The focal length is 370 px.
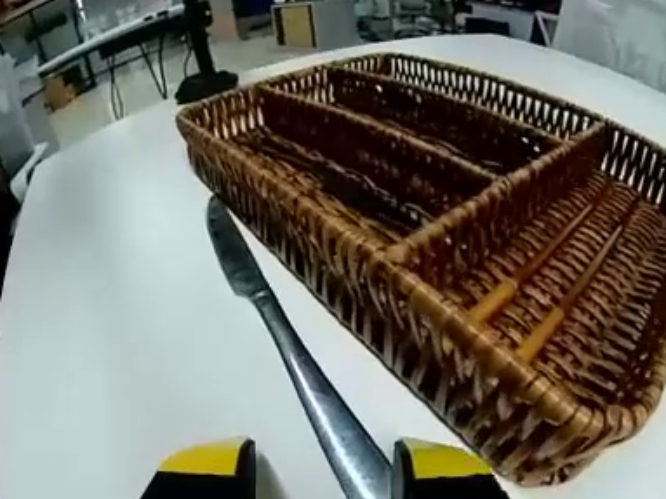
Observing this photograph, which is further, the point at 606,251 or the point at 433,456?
the point at 606,251

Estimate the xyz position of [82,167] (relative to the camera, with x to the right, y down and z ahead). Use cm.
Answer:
(-31.1, -11.1, 37.9)

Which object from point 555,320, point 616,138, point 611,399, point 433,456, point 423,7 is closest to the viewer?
point 433,456

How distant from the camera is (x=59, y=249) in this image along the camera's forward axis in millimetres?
245

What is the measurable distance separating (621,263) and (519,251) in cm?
7.0

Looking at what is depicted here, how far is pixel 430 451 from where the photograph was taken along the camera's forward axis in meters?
0.090

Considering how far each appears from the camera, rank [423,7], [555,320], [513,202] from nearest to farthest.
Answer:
[555,320]
[513,202]
[423,7]

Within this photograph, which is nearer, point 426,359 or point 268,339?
point 426,359

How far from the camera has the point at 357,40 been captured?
487.5cm

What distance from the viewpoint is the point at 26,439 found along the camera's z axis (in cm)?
12.0

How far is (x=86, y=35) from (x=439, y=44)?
6.446 m

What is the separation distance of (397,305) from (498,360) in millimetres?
41

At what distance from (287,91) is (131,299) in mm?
248

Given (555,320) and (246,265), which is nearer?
(555,320)

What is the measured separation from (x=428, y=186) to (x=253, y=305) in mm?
115

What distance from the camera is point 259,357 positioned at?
0.509 ft

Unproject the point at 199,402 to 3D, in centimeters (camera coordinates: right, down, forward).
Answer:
(-5.7, 6.4, 13.9)

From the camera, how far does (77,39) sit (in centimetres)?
428.6

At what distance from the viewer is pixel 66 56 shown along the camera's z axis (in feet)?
1.361

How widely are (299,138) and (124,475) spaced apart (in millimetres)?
266

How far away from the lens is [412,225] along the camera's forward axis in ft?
0.663

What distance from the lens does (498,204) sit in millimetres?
153

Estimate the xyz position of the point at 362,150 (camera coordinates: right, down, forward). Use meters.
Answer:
(0.020, -0.066, 0.237)
